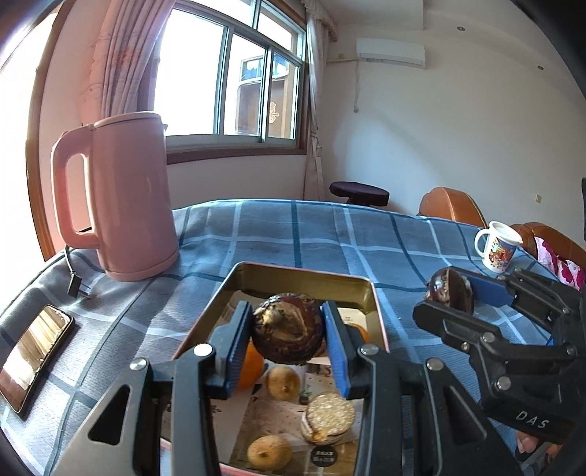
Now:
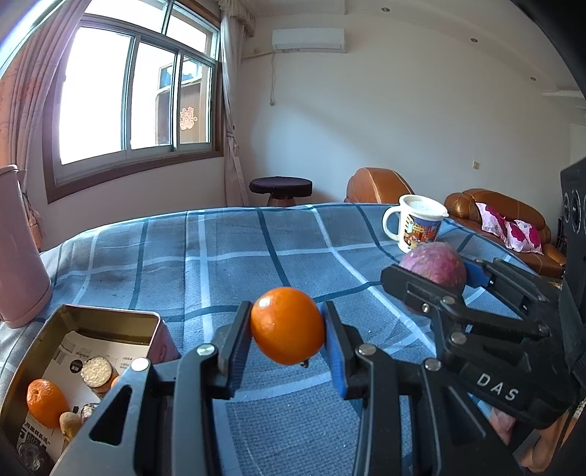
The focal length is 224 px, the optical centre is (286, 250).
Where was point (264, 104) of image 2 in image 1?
[347, 110]
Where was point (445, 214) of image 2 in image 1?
[520, 241]
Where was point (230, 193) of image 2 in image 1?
[309, 192]
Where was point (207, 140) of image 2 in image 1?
[292, 137]
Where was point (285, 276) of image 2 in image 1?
[418, 271]
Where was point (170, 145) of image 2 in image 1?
[259, 137]
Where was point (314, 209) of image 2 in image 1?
[428, 220]
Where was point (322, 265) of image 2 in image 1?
[438, 267]
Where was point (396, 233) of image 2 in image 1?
[482, 251]
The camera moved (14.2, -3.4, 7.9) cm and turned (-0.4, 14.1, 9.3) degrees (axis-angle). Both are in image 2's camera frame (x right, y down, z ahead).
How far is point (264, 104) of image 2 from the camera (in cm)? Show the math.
Same point in image 1: (347, 110)
Lens distortion: too large to triangulate
Depth by eye: about 211.0 cm
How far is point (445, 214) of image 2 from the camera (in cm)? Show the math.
Same point in image 1: (520, 241)
Lens distortion: too large to triangulate
Depth by eye: about 32.0 cm
